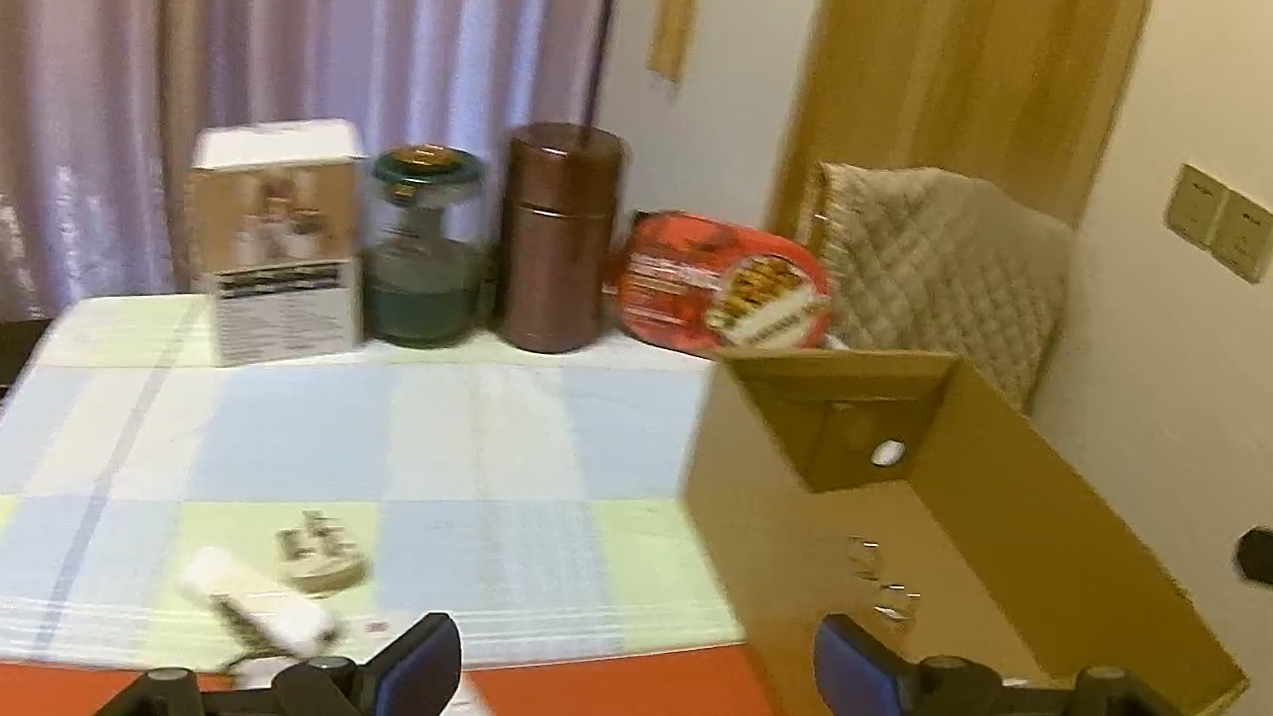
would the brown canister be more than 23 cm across No.
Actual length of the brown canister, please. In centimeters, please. Around 21.5 cm, longest side.
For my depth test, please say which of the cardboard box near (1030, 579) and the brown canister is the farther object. Probably the brown canister.
